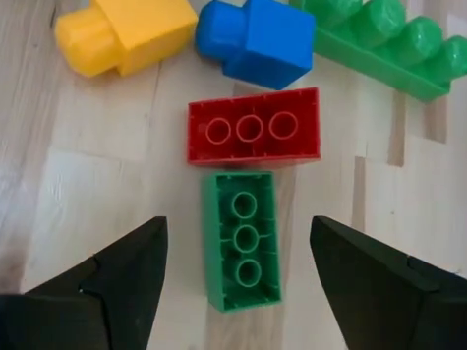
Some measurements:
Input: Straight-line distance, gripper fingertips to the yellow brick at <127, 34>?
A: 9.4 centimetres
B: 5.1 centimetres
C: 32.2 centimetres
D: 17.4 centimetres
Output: A
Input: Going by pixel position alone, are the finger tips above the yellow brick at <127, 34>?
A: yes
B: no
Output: B
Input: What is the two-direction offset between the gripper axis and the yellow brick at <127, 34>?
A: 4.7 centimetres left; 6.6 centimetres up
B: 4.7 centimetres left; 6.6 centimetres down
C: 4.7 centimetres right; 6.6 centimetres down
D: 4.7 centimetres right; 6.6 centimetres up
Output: A
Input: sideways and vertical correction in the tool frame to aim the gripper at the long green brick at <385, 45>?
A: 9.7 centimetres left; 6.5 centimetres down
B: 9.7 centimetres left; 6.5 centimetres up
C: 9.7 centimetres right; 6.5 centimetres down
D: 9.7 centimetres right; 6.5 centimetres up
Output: D
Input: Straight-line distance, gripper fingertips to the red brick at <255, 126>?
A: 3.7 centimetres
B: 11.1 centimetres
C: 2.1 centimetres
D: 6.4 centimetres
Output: D
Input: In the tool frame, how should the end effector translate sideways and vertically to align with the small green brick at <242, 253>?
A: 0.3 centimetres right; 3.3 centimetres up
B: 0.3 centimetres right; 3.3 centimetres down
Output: B
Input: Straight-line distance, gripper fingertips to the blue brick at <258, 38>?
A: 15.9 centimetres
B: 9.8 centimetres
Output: B
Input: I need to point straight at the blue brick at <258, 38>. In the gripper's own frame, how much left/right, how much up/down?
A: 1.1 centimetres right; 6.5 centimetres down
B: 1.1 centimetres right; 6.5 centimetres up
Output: B
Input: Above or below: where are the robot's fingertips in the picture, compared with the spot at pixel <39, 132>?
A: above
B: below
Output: B
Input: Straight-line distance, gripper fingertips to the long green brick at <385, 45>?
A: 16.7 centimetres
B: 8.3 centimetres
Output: A
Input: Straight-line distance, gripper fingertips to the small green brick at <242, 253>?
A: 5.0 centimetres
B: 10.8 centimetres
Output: A
